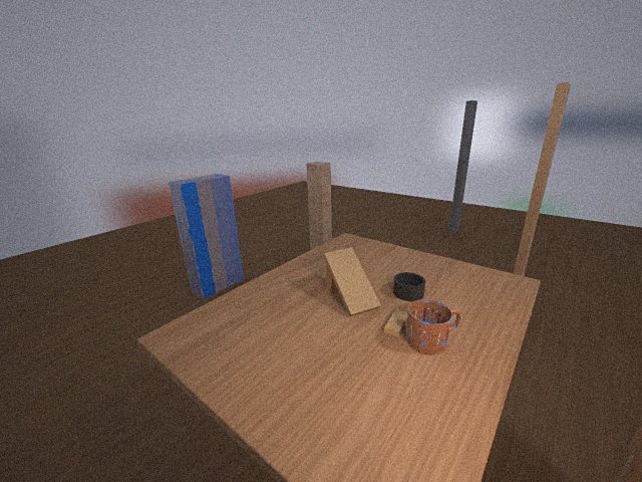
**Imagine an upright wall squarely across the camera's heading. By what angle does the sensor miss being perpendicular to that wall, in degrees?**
68

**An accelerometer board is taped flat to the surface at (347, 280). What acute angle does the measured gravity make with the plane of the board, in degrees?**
55

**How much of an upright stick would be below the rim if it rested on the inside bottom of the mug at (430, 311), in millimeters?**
86

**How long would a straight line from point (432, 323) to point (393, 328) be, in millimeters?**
123

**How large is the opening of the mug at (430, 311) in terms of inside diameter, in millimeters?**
94

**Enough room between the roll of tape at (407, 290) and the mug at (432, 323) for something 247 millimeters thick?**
no

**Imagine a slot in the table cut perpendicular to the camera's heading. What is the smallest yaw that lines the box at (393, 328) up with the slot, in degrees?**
59

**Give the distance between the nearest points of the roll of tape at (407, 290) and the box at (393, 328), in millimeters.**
81

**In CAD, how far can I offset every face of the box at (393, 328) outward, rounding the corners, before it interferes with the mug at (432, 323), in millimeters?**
17

